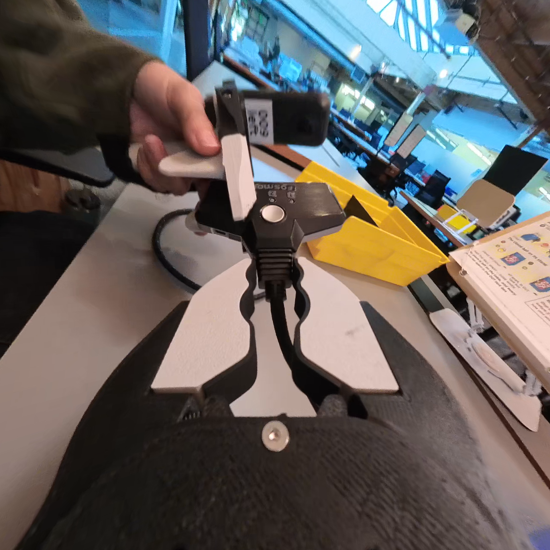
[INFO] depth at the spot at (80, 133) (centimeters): 21
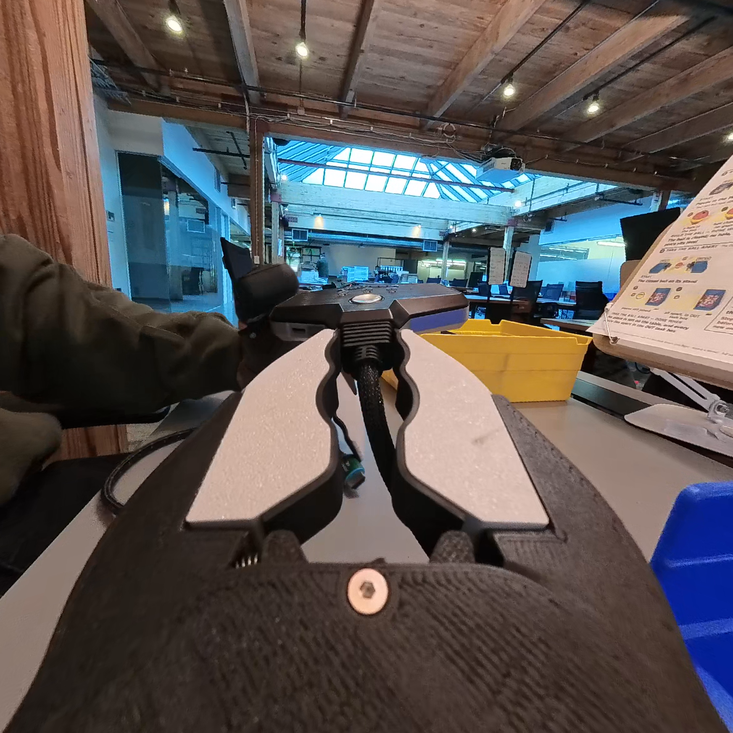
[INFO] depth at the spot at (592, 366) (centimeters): 247
